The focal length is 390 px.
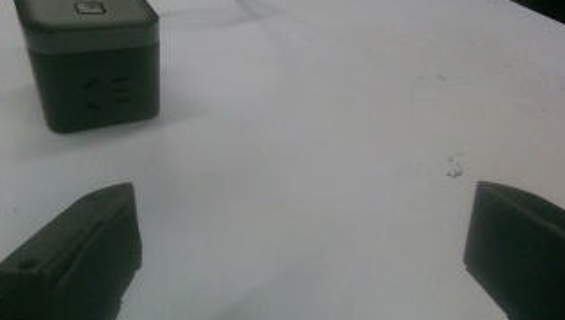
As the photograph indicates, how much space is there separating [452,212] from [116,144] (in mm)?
185

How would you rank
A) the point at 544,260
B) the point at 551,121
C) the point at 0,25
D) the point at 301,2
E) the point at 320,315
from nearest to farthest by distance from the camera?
the point at 544,260 < the point at 320,315 < the point at 0,25 < the point at 551,121 < the point at 301,2

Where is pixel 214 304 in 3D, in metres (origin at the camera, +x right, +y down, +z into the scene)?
(-0.027, 0.056, 0.145)

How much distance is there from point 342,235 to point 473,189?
100mm

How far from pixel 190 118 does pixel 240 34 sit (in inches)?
4.85

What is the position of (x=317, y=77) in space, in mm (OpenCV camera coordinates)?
(26, -62, 295)

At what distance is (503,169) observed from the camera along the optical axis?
255 millimetres

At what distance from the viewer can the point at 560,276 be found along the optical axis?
0.232 feet

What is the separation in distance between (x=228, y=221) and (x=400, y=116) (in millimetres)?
160

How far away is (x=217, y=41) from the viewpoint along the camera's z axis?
0.997 ft

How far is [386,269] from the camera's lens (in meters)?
0.177

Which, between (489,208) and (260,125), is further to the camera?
(260,125)

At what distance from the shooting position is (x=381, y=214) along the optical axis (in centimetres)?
20.2

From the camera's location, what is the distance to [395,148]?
248 mm

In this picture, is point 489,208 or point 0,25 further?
point 0,25

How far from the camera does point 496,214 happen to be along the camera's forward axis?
8.6cm

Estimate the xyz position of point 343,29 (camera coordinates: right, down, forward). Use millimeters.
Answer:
(58, -124, 375)

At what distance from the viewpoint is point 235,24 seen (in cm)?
33.4

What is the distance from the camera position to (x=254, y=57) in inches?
11.70

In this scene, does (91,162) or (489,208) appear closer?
(489,208)

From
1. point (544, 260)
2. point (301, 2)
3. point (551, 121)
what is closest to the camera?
point (544, 260)

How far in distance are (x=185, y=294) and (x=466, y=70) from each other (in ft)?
1.064

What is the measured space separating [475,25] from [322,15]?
198 mm
